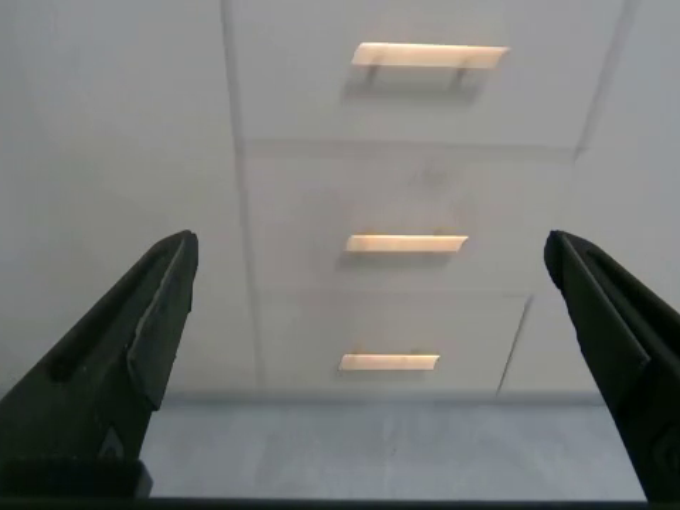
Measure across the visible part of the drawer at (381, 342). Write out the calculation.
True size ≈ 40.1 cm
Opposite edges: (262, 342), (510, 344)
Size in pixels = √((510 - 262)² + (344 - 342)²) = 248 px
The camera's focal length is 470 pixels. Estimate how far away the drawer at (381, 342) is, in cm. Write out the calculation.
Depth = focal length · true size / size in pixels = 470 · 40.1 / 248 = 76.0 cm
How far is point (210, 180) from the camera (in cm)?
56.4
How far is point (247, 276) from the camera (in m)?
0.66
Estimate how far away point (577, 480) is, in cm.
73.3
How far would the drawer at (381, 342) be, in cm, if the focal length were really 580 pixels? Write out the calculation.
Depth = focal length · true size / size in pixels = 580 · 40.1 / 248 = 93.8 cm
